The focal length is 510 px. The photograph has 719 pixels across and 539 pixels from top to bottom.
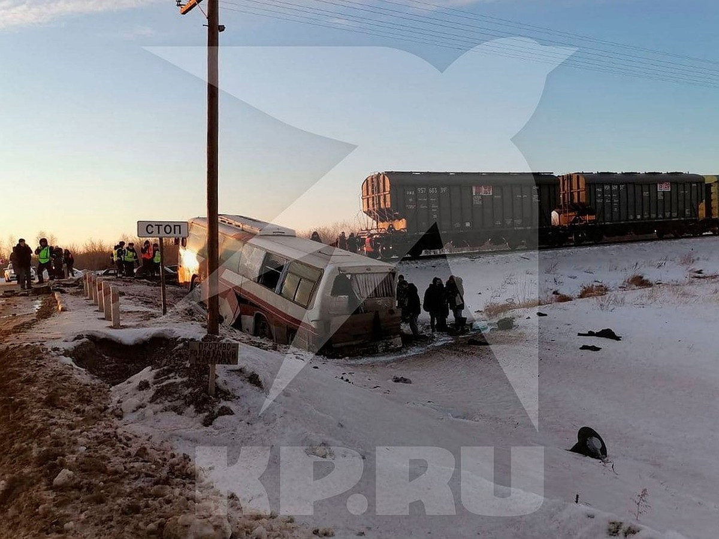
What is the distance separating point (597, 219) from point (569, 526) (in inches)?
1079

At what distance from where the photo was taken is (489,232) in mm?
26406

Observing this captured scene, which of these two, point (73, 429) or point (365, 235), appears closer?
point (73, 429)

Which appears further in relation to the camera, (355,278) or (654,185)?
(654,185)

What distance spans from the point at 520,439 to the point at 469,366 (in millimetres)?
3803

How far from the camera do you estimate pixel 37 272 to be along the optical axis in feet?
68.5

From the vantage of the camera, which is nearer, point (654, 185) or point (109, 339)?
point (109, 339)

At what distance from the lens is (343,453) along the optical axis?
205 inches

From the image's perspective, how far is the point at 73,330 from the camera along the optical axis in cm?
877

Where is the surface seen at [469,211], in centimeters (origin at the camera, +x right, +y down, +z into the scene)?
(554, -291, 2567)

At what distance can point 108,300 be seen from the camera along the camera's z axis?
10289 millimetres

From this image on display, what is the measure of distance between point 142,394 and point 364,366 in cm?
526

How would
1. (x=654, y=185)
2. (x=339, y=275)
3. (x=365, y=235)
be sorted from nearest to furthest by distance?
(x=339, y=275) → (x=365, y=235) → (x=654, y=185)

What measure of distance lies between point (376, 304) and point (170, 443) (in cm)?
651

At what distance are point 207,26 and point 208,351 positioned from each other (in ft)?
13.8

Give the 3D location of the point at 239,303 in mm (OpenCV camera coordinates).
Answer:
(-2880, 812, 12227)

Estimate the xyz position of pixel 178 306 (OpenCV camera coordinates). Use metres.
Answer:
(-4.83, 0.98, 13.59)

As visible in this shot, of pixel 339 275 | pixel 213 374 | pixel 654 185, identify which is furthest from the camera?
pixel 654 185

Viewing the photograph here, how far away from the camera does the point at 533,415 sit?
8445 millimetres

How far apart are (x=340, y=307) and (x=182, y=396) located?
489 cm

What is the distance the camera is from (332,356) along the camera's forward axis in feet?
35.0

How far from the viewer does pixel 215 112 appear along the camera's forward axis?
21.7 feet

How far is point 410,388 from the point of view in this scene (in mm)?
9305
